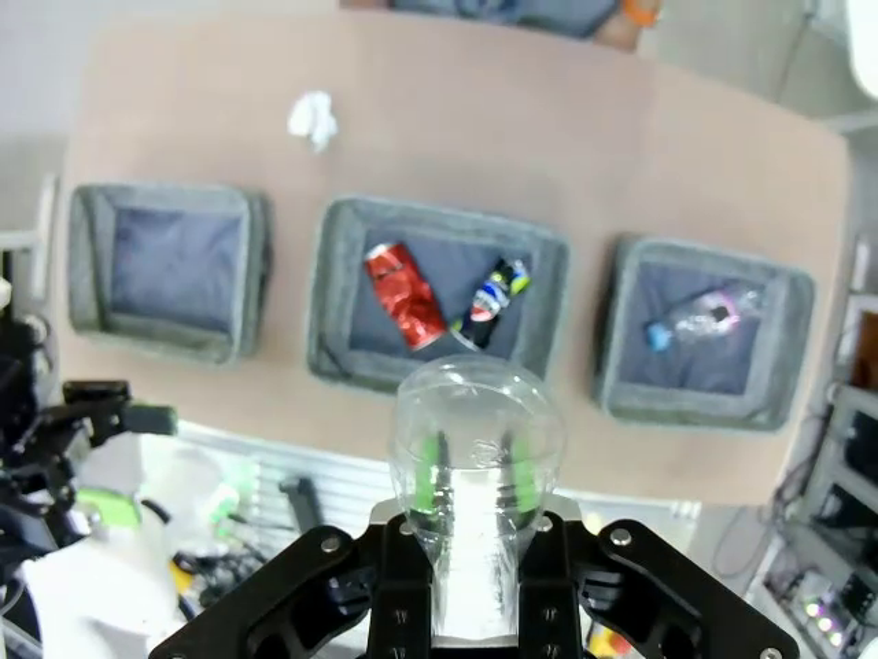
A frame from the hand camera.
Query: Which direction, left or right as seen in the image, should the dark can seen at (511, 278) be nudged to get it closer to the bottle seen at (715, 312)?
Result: Right.
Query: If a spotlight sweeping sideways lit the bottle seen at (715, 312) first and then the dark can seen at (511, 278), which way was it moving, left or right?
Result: Left.
